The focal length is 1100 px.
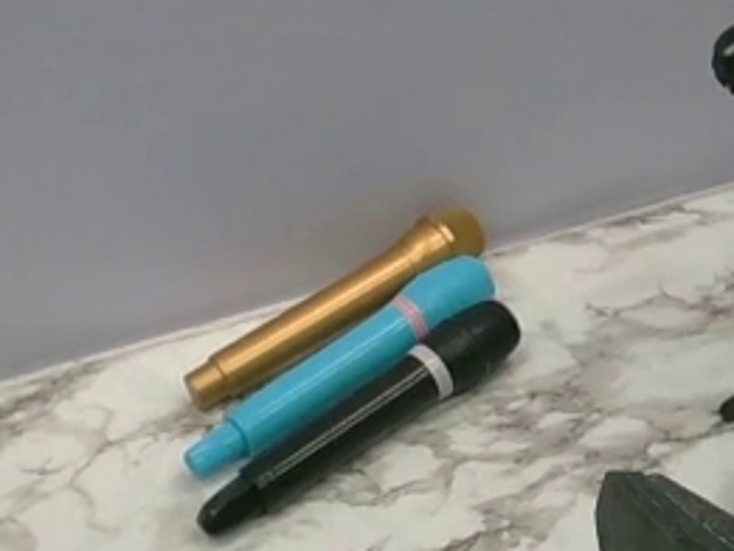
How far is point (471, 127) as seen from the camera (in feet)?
2.472

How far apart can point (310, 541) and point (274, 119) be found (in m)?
0.263

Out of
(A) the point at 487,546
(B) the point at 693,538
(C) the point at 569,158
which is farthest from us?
(C) the point at 569,158

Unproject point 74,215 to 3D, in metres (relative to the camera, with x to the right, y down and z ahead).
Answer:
(-0.185, -0.038, 0.695)

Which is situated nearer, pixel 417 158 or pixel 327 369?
pixel 327 369

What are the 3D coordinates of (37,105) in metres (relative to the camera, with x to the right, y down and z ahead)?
(-0.192, -0.099, 0.645)

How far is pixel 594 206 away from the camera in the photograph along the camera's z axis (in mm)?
830

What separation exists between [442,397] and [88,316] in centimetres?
24.9

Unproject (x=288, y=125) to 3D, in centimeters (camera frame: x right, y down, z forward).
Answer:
(-5.0, -9.4, 70.7)

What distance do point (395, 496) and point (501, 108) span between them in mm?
275

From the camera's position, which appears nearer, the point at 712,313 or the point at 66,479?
the point at 66,479

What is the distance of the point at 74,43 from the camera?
631mm

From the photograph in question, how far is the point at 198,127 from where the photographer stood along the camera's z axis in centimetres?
68.8

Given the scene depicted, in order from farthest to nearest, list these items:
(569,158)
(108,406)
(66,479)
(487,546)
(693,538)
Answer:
(569,158)
(108,406)
(66,479)
(487,546)
(693,538)

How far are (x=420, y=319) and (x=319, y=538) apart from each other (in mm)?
160

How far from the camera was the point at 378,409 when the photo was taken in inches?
25.79

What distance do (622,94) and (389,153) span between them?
171mm

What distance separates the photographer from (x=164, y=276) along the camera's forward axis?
0.745 meters

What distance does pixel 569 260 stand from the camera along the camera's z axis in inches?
31.38

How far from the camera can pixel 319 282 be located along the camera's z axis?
790 millimetres

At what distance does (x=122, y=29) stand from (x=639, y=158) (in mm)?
387

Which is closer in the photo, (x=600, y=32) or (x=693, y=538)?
(x=693, y=538)

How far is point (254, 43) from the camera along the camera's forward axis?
667 mm
